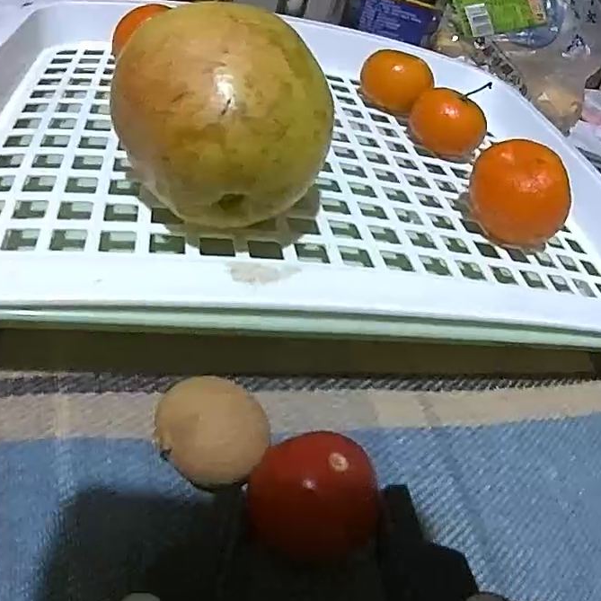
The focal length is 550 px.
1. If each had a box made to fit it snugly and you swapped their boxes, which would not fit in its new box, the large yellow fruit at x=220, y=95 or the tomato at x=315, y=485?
the large yellow fruit
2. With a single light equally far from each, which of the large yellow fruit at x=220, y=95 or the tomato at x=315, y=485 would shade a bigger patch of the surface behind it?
the large yellow fruit
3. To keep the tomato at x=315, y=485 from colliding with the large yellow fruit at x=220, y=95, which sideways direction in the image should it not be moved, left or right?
left
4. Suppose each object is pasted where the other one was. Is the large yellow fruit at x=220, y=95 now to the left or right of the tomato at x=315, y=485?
right
